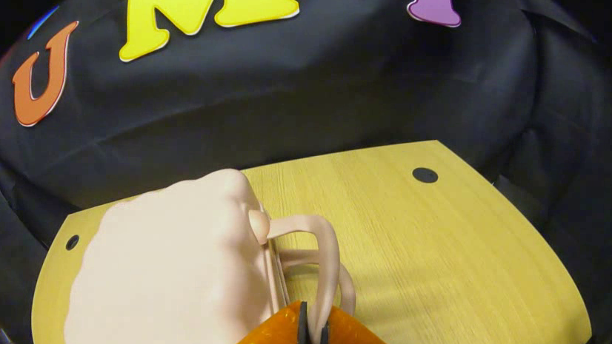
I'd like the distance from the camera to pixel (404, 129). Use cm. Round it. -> Maybe 50 centimeters.
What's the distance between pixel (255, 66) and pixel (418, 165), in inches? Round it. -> The distance is about 15 inches.
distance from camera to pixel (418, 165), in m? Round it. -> Estimated at 0.47 meters.
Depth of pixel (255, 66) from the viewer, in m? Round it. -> Depth: 0.36 meters.
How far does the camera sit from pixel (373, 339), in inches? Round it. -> The camera is 3 inches from pixel (373, 339).
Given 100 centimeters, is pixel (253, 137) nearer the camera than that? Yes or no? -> Yes.
